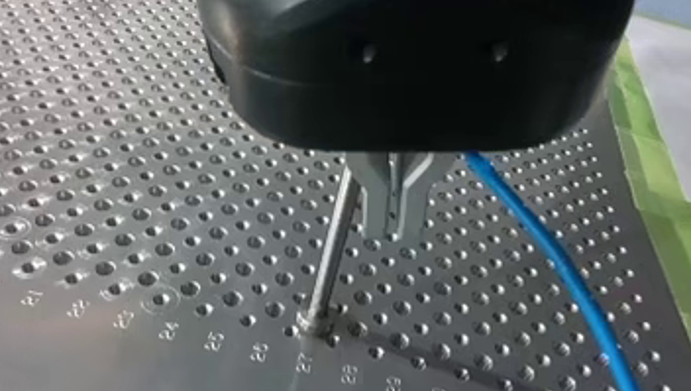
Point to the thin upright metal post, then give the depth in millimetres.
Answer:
<332, 240>, 242 millimeters
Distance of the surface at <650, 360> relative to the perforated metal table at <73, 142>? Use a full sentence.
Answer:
The surface at <650, 360> lies at a distance from the perforated metal table at <73, 142> of about 332 millimeters.
